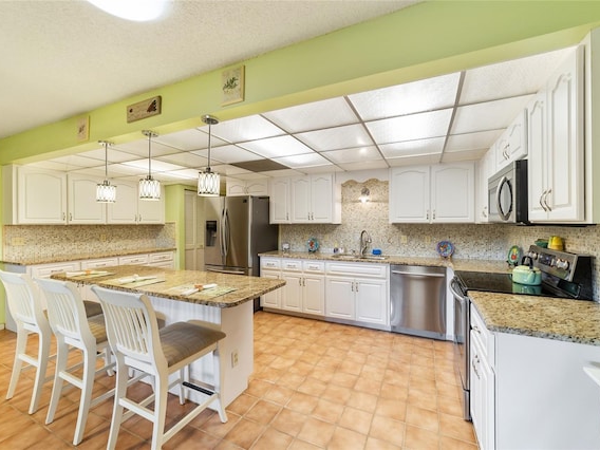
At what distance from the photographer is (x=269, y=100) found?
63.5 inches

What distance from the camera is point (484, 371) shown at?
1.35m

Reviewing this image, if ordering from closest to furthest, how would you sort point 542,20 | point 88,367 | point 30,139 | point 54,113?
point 542,20
point 88,367
point 54,113
point 30,139

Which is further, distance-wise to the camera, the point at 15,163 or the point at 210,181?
the point at 15,163

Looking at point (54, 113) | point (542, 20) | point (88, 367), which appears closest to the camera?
point (542, 20)

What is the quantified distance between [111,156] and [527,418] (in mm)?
4094

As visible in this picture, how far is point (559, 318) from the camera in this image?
1.23 m

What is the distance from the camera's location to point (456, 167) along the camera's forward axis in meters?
3.16

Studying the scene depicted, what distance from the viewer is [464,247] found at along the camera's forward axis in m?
3.39

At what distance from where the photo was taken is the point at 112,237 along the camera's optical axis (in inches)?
193

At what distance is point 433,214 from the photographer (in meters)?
3.28

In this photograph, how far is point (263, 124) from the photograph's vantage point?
2052 mm

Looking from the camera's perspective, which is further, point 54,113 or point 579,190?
point 54,113

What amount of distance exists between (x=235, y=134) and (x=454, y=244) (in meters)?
3.02

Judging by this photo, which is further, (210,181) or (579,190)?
(210,181)

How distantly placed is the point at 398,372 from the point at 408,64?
2.40 m

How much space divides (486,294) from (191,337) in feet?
6.25

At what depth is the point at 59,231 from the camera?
4258 millimetres

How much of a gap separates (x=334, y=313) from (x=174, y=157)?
109 inches

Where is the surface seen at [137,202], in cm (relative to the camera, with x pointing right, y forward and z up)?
(-294, 494, 41)

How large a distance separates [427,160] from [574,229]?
160 centimetres

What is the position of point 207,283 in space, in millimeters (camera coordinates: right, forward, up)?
(-692, 2024, -444)

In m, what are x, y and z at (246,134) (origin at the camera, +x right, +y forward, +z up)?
(-0.45, 2.29, 0.77)
